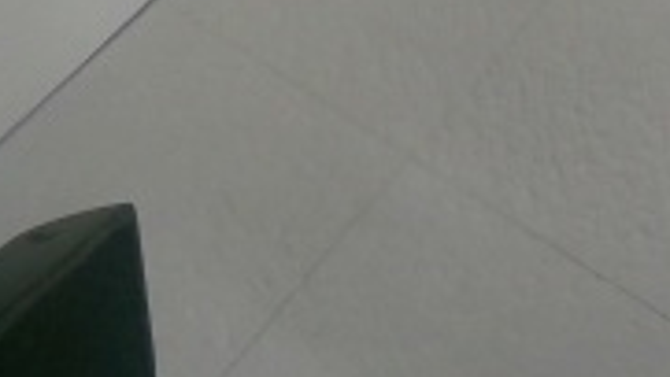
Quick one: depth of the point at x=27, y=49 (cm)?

Roughly 24.0 cm from the viewpoint.

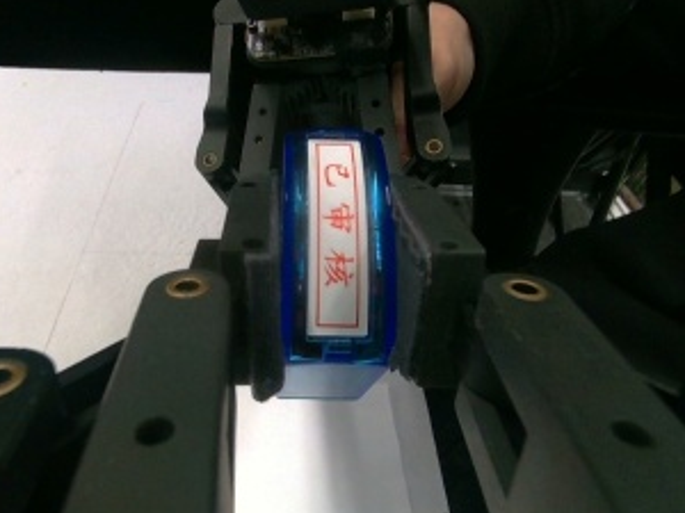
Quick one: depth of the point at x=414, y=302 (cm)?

Roughly 9.4 cm from the viewpoint.

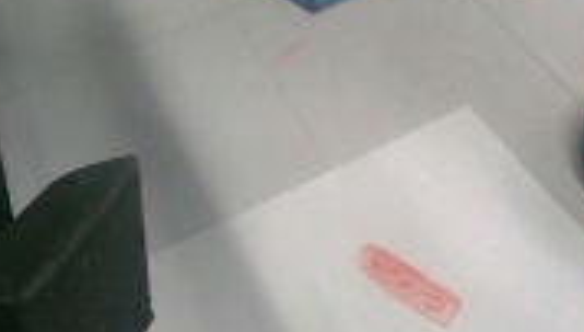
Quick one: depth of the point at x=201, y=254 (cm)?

Roughly 23.5 cm from the viewpoint.

